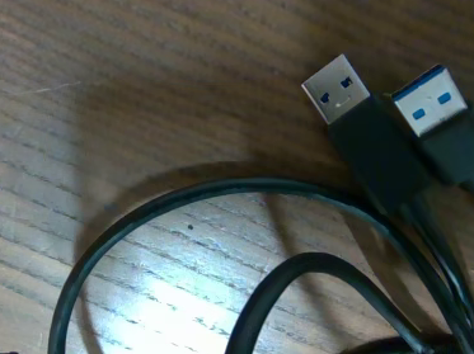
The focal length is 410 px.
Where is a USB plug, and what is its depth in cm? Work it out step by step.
Position in the image: (371, 142)
Opposite edges: (322, 67), (411, 200)
Size in the image = √((411 − 322)² + (200 − 67)²) = 160 px
True size ≈ 4.0 cm
Distance = focal length × true size / size in the image = 410 × 4.0 / 160 = 10.2 cm
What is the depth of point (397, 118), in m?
0.10
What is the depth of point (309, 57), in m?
0.10
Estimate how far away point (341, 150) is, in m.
0.10
